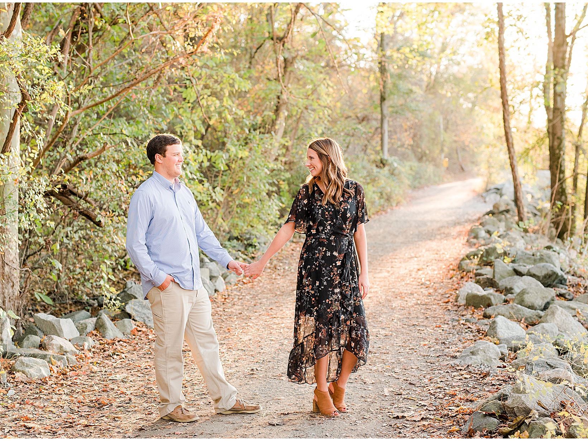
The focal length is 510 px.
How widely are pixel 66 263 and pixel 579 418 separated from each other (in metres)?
6.20

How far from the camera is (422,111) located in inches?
839

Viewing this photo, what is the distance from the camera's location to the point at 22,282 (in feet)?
20.6

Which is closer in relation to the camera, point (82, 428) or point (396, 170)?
point (82, 428)

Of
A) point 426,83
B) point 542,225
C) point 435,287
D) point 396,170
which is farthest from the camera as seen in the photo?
point 426,83

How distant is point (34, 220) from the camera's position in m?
6.04

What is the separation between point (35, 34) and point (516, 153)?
1358cm

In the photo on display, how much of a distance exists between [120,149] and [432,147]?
30.3 meters

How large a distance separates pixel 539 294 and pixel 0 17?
7018mm

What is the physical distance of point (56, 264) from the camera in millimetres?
6233

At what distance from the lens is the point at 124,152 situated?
665 cm

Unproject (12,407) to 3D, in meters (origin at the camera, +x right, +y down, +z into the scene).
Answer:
(-2.27, 1.50, 4.07)

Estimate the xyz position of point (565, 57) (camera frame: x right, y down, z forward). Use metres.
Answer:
(5.63, -3.38, 10.53)

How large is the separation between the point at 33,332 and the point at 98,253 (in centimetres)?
139

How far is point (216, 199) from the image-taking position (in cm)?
883

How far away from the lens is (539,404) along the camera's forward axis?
3218 millimetres

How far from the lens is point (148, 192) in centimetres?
351

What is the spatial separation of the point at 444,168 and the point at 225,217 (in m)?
27.5

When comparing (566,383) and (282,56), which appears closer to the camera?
(566,383)

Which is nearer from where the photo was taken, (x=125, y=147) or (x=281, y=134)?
(x=125, y=147)

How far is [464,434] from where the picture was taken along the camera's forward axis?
11.0 feet

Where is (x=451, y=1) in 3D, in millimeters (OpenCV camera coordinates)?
(3321, -4627, 10718)

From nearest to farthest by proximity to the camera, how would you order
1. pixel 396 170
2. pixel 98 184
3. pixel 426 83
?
1. pixel 98 184
2. pixel 396 170
3. pixel 426 83
